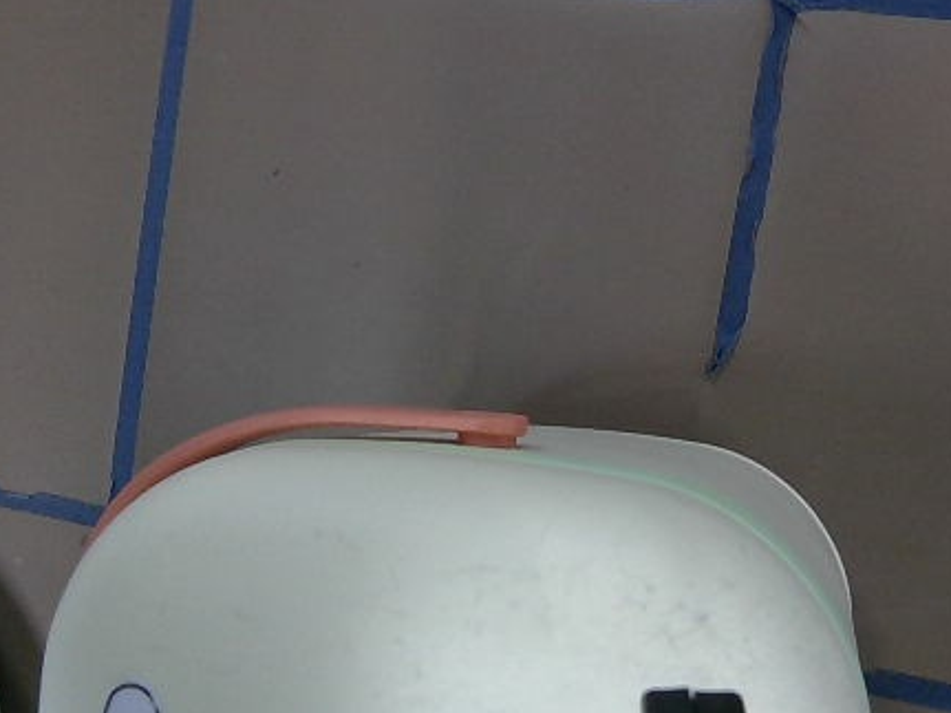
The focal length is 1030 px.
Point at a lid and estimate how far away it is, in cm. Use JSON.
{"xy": [457, 672], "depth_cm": 20.2}
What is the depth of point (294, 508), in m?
0.215
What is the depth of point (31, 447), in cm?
44.3
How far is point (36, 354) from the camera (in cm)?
44.2
